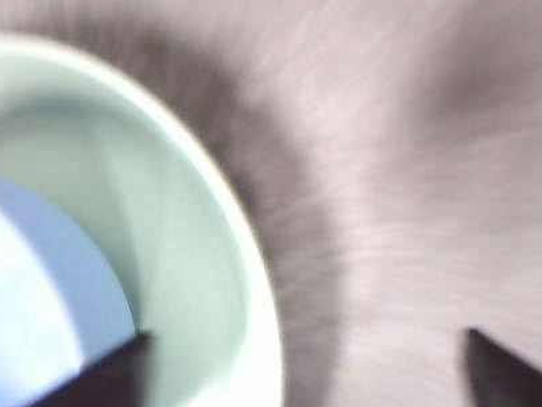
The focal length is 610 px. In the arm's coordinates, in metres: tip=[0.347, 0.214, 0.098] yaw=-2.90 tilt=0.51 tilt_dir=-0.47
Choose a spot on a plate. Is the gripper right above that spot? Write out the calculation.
Plate: at (30, 109)
Spot straight below the gripper: (391, 293)
Error right in the picture ≈ -0.130 m
Error up in the picture ≈ 0.057 m
Picture right, in the arm's axes = (cos(yaw), sin(yaw)) = (cos(-2.90), sin(-2.90)) = (-0.971, -0.239)
Picture up, in the arm's axes = (-sin(yaw), cos(yaw)) = (0.239, -0.971)
Move = error right · picture right + error up · picture up = -0.130 · (-0.971, -0.239) + 0.057 · (0.239, -0.971) = (0.140, -0.024) m
Target = tip + move = (0.347, 0.214) + (0.140, -0.024) = (0.487, 0.190) m
Length of the move = √(0.140² + (-0.024)²) = 0.142 m
Lined up (within 0.02 m)? 0.142 ≥ 0.02, so no
